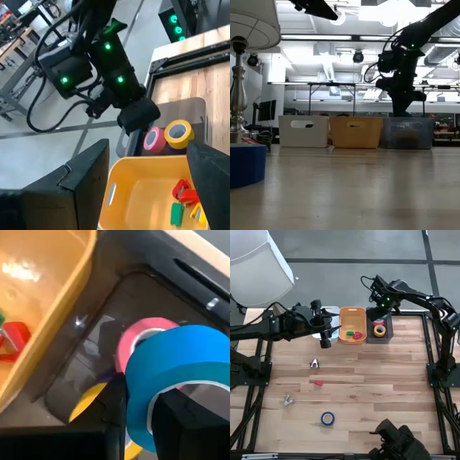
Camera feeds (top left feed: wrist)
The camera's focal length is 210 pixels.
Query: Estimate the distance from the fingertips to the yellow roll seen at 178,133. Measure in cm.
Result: 36.0 cm
